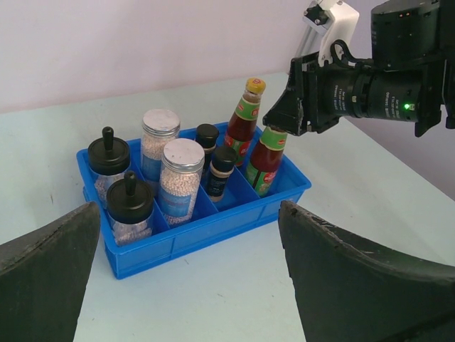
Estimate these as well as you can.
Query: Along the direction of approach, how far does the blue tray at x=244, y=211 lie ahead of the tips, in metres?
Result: About 0.167 m along the axis.
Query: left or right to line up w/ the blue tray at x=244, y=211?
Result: Right, I think.
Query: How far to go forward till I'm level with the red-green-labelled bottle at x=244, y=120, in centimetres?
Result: Roughly 33.0 cm.
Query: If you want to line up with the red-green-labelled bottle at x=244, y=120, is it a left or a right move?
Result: My answer: right.
